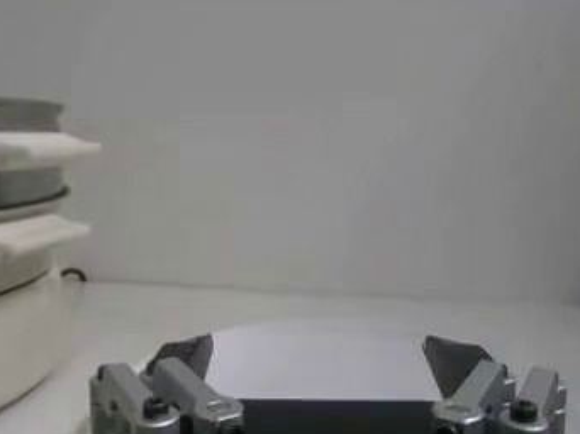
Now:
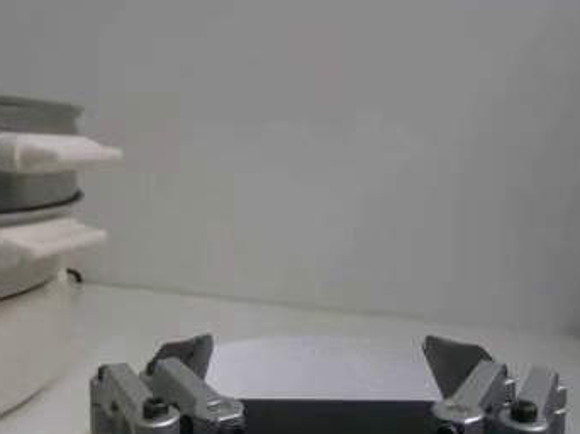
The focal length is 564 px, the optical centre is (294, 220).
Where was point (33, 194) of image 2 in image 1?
[14, 191]
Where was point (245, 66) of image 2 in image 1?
[233, 58]
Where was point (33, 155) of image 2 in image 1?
[5, 153]
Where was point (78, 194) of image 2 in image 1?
[65, 189]
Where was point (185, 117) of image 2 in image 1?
[177, 112]
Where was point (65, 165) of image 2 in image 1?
[38, 161]
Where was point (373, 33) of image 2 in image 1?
[360, 17]
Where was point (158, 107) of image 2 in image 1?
[150, 104]
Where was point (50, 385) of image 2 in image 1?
[47, 381]
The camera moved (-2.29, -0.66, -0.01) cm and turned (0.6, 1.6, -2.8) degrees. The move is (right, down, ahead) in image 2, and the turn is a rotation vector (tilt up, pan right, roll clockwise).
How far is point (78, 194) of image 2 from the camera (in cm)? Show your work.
Match in image 1: (65, 189)
Lens distortion: small
Without the rotation = (65, 189) rotated by (-0.6, -1.6, 2.8) degrees = (48, 183)
Shift in x = 48 - 78 = -30 px
Pixels from centre = 48 - 294 = -246 px
Depth = (focal length * move right - pixels from centre * move ahead) / shift = (564 * (-2.29) - (-246) * (-0.01)) / (-30) = (-1291.56 - 2.46) / (-30) = -1294.02 / (-30) = 43.1 cm
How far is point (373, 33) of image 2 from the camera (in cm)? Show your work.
Match in image 1: (360, 17)
Lens distortion: small
Without the rotation = (360, 17) rotated by (-0.6, -1.6, 2.8) degrees = (353, 27)
Shift in x = 353 - 373 = -20 px
Pixels from centre = 353 - 294 = 59 px
Depth = (focal length * move right - pixels from centre * move ahead) / shift = (564 * (-2.29) - 59 * (-0.01)) / (-20) = (-1291.56 - (-0.59)) / (-20) = -1290.97 / (-20) = 64.5 cm
